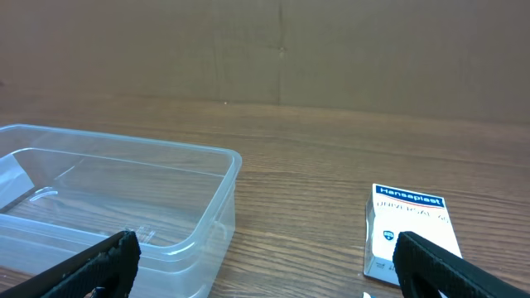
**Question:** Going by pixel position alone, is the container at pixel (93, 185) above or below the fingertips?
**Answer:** Above

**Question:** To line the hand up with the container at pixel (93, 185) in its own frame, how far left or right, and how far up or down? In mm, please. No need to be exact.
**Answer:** 231 millimeters left, then 124 millimeters down

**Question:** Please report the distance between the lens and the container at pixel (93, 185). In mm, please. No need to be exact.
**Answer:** Approx. 361 millimeters

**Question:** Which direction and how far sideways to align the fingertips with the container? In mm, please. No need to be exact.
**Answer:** 231 millimeters left

